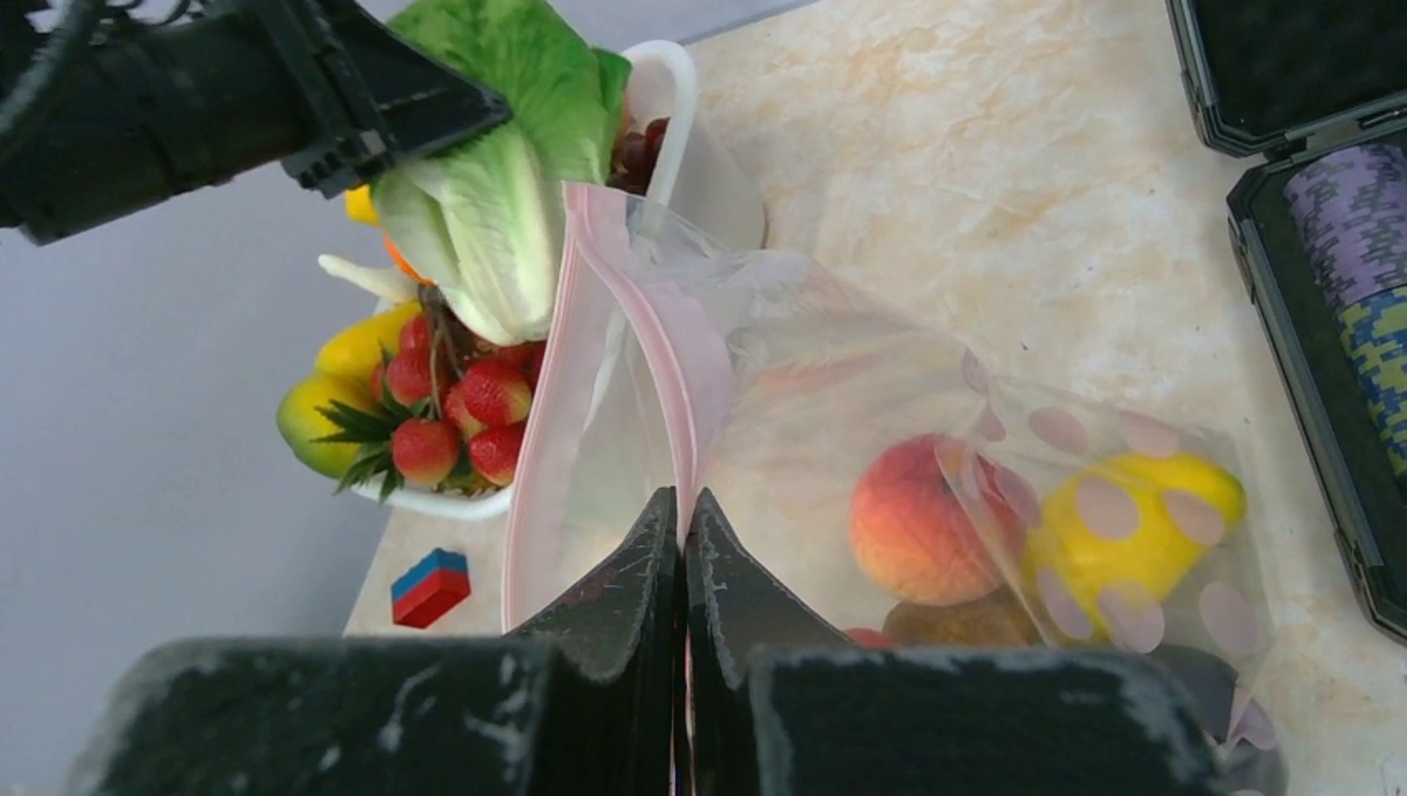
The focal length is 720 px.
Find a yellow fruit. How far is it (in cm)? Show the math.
Position in the image: (349, 355)
Endpoints: (332, 374), (407, 302)
Apparent size = sqrt((407 - 332)**2 + (374 - 302)**2) = 104 px
Actual size ~ 7.3 cm
Depth = focal length * actual size / apparent size = 720 * 7.3 / 104 = 50.5 cm
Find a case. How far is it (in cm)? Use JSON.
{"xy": [1291, 65], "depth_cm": 32.1}
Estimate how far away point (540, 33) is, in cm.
37.0
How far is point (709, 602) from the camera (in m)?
0.088
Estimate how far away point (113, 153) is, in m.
0.252
